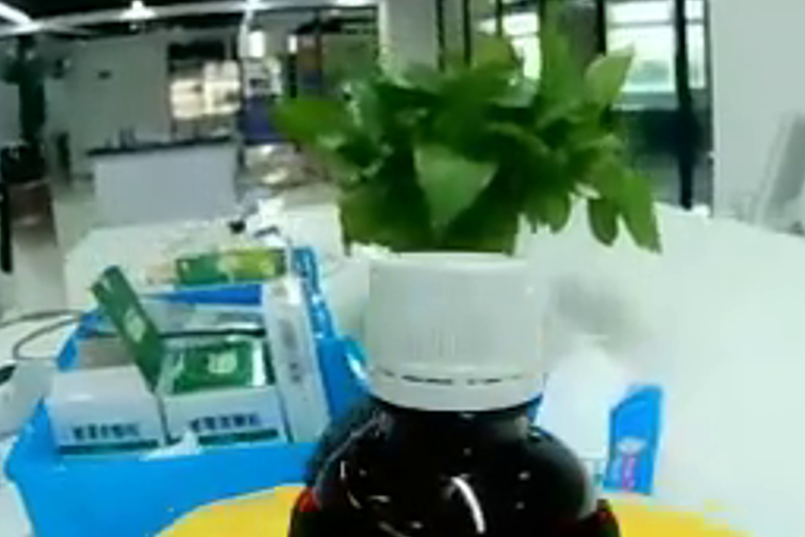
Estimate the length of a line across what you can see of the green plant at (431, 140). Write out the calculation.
Actual span ≈ 32.2 cm
Opposite edges: (298, 143), (620, 137)
Span in the image = √((620 − 298)² + (143 − 137)²) = 322 px
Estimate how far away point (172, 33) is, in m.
5.740
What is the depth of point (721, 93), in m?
3.118
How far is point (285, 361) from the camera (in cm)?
38.3
